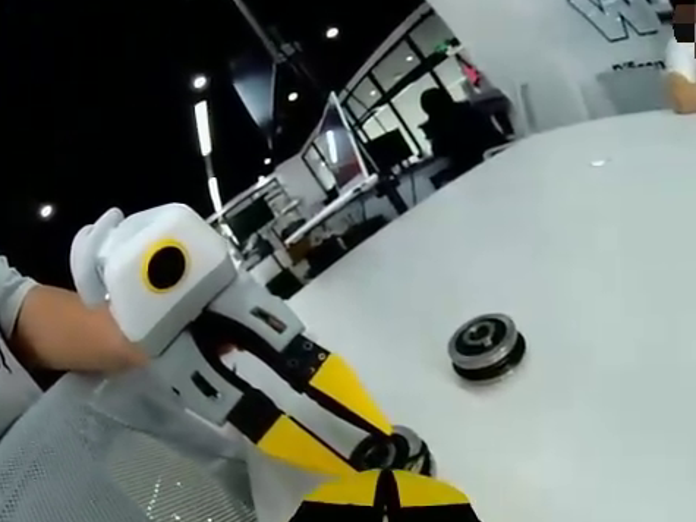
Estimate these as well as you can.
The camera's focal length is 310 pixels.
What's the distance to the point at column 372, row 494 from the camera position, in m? Approximately 0.073 m.
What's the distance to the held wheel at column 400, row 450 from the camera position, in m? Approximately 0.119 m.
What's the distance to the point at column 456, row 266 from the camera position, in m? Approximately 0.294 m.
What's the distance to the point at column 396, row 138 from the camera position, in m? Approximately 2.346 m.
